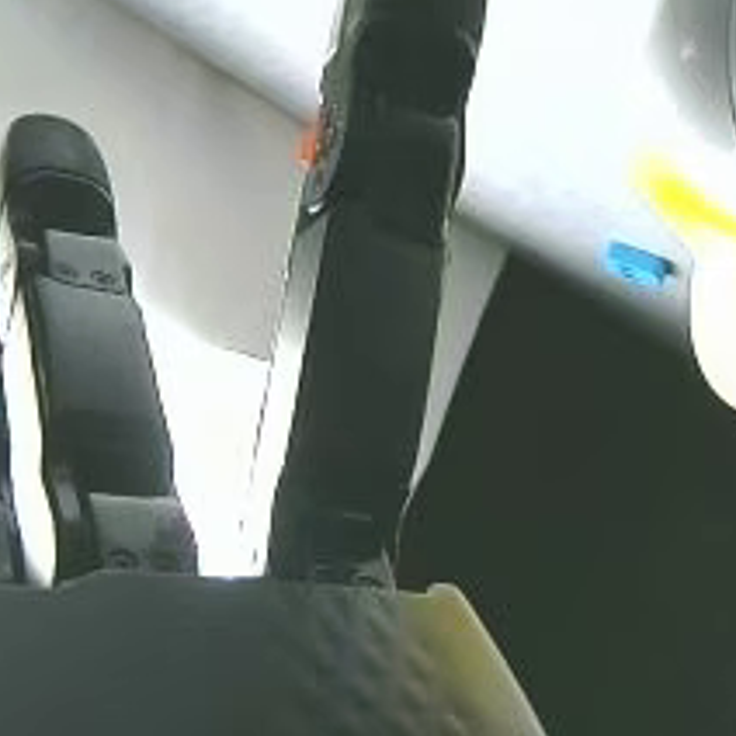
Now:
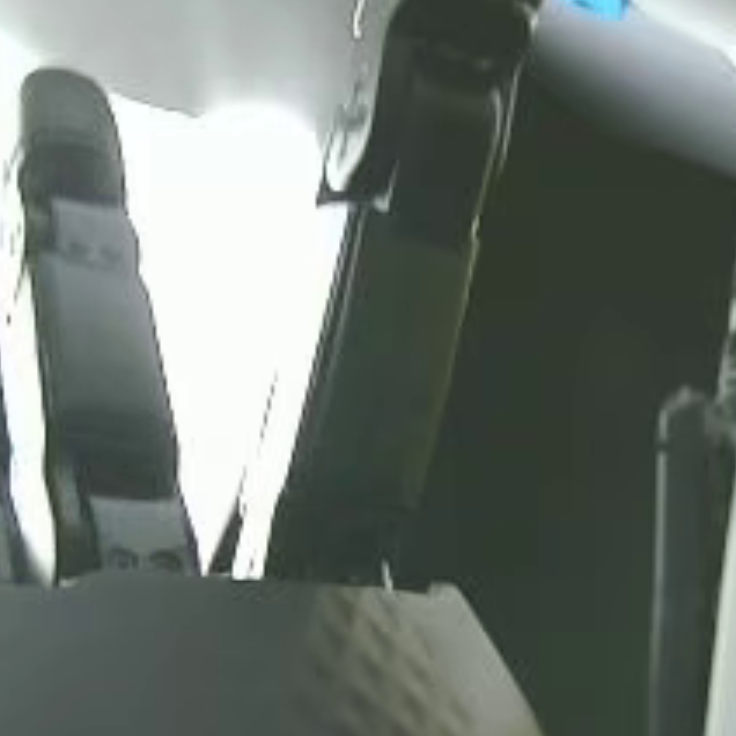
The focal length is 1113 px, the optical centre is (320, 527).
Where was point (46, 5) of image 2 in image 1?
[190, 289]
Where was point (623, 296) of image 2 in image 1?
[670, 498]
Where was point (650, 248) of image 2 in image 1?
[695, 454]
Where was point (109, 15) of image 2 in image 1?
[237, 292]
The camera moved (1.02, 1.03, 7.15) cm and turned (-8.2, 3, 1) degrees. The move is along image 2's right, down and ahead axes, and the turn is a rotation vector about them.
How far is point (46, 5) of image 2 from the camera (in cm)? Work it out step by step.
Match in image 1: (190, 289)
Lens distortion: too large to triangulate
Estimated depth ≈ 34.4 cm
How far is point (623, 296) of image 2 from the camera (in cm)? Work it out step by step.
Match in image 1: (670, 498)
Lens distortion: small
Corrected for the turn = (670, 498) rotated by (8.2, -3, -1) degrees = (609, 333)
Shift in y = 333 − 296 = 37 px
Pixels from centre = 333 − 527 = -194 px
Depth = (focal length × move down − pixels from centre × move ahead) / shift = (1113 × 1.03 − (-194) × 7.15) / 37 = (1146.39 − (-1387.1)) / 37 = 2533.49 / 37 = 68.5 cm
